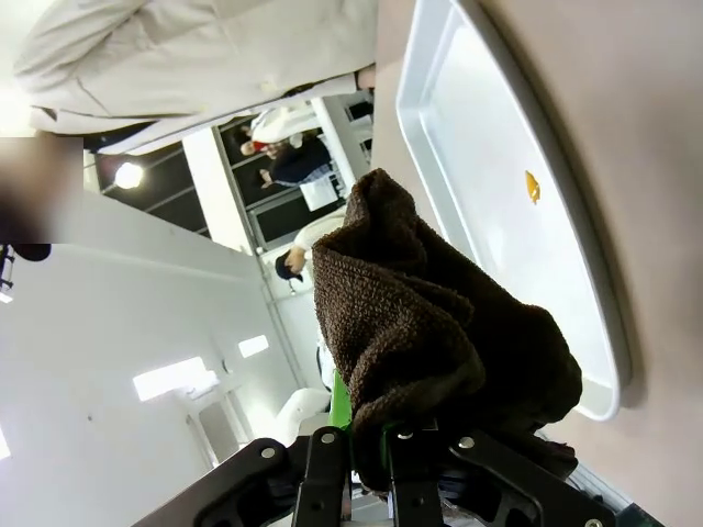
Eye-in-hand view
Q: Point (640, 45) or point (194, 407), which one's closer?
A: point (640, 45)
Q: How far is point (646, 280) away from point (194, 407)? Give it in cm.
A: about 334.1 cm
Q: Give me the depth of point (343, 287). Give it in cm.
A: about 12.2 cm
Q: Is the camera more than 40 cm away from point (646, 280)? Answer yes or no.
A: no
Q: Need to know the nearer one: point (183, 468) or point (676, 105).
A: point (676, 105)
